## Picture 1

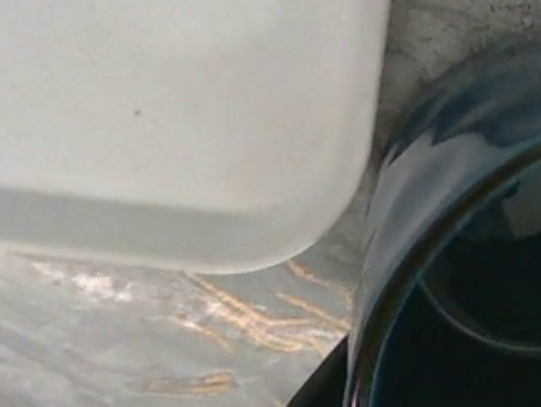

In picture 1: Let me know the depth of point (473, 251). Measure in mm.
172 millimeters, roughly.
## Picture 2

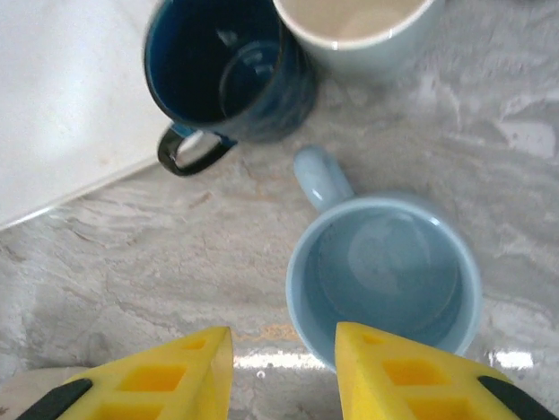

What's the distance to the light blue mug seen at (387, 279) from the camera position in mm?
About 240 millimeters.
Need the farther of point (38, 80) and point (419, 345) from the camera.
Probably point (38, 80).
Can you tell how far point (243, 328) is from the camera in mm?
Its depth is about 283 millimeters.
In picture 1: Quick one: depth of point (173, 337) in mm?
196 millimeters.
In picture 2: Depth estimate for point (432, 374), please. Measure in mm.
About 68 millimeters from the camera.
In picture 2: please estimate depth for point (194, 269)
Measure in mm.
Somewhere near 297 millimeters.
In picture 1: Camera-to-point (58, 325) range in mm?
I'd estimate 199 millimeters.
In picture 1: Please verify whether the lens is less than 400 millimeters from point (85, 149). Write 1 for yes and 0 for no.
1
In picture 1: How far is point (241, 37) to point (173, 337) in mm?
About 80 millimeters apart.
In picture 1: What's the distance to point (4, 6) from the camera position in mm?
About 168 millimeters.
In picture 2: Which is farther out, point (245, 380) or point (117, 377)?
Point (245, 380) is farther.
